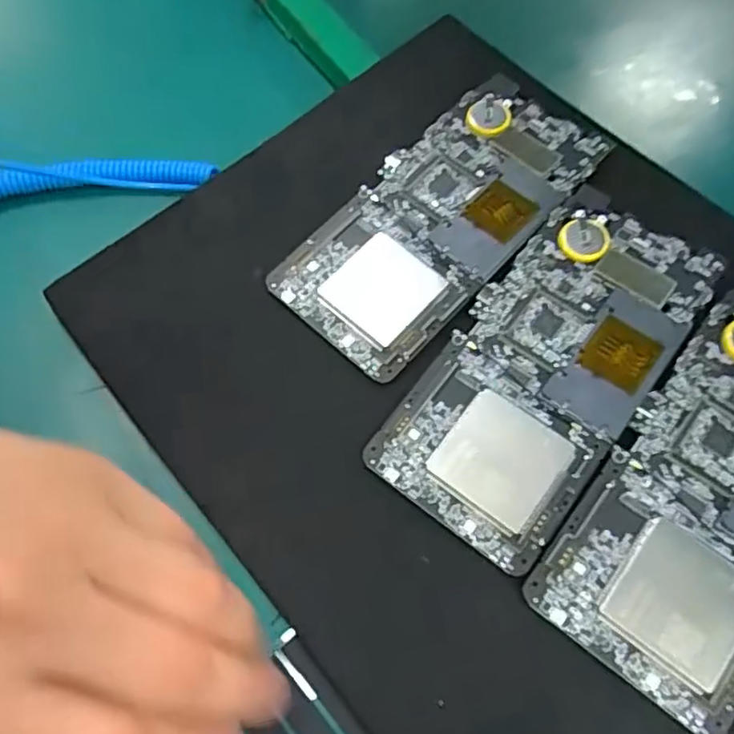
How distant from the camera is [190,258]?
0.946 ft

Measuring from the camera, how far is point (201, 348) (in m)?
0.27

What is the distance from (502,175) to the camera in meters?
0.28

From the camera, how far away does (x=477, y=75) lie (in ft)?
0.98

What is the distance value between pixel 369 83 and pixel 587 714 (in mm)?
288

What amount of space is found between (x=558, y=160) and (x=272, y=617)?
0.22 meters

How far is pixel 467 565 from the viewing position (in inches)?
8.84

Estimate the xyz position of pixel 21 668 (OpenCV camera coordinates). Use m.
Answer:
(-0.078, 0.068, 0.141)

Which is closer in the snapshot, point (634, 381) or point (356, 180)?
point (634, 381)

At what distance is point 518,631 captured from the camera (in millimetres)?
216

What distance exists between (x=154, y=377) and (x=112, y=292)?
4.9cm

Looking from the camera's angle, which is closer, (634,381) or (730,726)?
(730,726)

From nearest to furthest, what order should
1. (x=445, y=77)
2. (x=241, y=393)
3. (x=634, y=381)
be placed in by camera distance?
(x=634, y=381) < (x=241, y=393) < (x=445, y=77)

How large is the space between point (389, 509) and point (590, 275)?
0.12 meters

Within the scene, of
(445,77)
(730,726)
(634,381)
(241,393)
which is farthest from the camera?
(445,77)

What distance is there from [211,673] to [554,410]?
0.15 m

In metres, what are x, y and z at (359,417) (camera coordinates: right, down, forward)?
(-0.003, 0.020, 0.248)

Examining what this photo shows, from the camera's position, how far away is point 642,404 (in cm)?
23.4

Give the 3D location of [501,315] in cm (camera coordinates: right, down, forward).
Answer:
(5.4, -2.1, 25.4)

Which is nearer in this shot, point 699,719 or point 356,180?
point 699,719

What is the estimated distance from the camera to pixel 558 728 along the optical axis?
0.668 ft

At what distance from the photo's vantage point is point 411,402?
0.800 feet

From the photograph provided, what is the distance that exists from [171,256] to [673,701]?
260 millimetres
